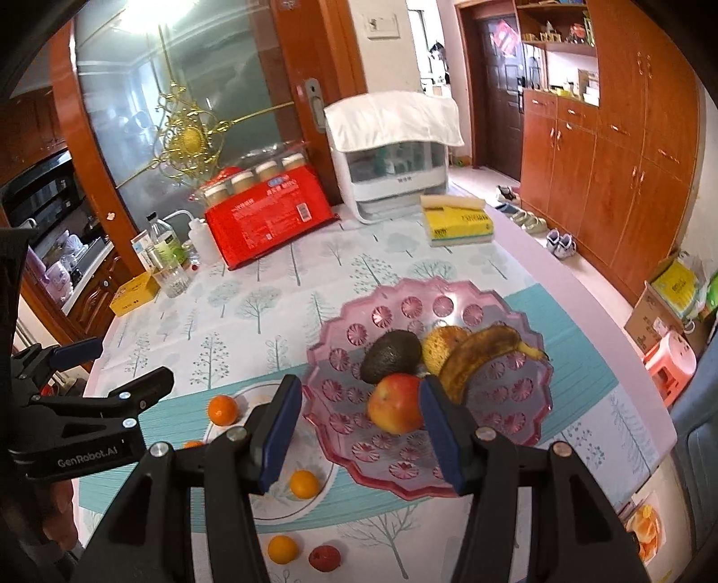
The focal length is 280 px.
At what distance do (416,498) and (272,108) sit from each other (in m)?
0.831

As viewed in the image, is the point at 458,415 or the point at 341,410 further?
the point at 341,410

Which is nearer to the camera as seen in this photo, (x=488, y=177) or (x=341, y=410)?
(x=341, y=410)

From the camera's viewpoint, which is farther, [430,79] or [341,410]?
[430,79]

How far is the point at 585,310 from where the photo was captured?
1.151 ft

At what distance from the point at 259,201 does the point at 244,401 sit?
43.2 centimetres

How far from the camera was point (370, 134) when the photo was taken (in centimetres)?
46.2

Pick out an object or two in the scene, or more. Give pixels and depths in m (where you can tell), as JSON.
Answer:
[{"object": "bowl", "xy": [404, 298], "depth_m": 0.372}, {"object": "pink stool", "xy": [669, 363]}, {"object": "apple", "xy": [395, 404], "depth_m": 0.265}]

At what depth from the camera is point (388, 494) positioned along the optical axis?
24.6 centimetres

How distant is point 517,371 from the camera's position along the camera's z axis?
0.275m

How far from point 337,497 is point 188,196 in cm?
82.3

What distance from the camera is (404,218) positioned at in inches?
24.71

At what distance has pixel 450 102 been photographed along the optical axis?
46.0cm

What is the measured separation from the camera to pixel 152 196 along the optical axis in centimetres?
59.8

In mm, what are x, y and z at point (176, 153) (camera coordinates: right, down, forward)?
(-508, -432, 543)

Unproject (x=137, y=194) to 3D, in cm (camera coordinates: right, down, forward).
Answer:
(-67.2, -34.5, 57.3)

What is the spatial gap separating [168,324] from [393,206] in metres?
0.596

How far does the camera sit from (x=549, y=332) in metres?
0.342
